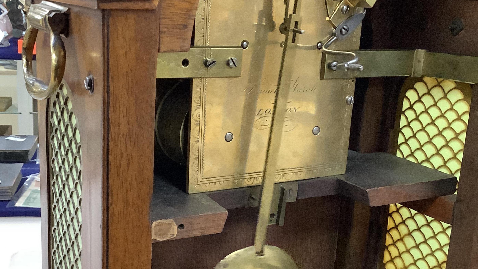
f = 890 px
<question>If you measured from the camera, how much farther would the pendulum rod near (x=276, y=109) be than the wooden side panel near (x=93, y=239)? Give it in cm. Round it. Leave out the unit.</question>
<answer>7</answer>
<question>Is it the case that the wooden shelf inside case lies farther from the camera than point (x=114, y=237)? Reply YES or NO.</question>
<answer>YES</answer>
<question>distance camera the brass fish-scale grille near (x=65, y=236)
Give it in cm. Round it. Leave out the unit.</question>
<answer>46</answer>
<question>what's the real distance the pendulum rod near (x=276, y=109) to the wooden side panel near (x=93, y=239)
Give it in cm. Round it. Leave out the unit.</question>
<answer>13</answer>
